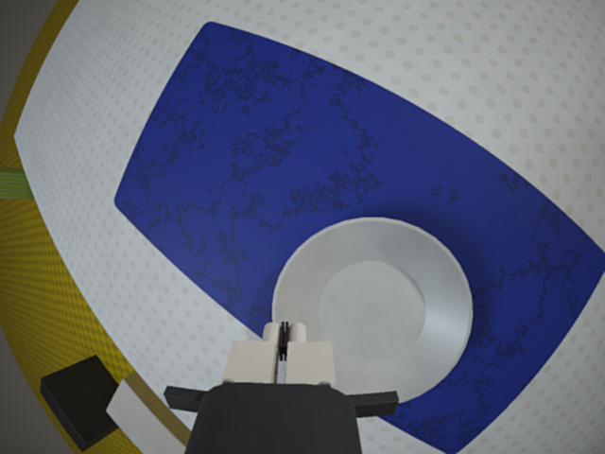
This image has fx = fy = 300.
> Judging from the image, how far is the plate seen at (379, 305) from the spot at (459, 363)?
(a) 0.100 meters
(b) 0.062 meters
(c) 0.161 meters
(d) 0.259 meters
a
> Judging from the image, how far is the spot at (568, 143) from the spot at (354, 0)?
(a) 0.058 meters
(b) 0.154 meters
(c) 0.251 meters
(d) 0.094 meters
c
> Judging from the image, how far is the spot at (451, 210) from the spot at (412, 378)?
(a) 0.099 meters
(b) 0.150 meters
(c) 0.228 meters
b
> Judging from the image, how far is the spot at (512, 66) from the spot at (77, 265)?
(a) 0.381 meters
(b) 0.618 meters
b
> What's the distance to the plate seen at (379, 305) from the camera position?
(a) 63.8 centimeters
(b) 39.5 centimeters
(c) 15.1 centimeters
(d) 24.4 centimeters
d
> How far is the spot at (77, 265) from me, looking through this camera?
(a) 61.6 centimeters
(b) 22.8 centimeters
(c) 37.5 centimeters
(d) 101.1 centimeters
c
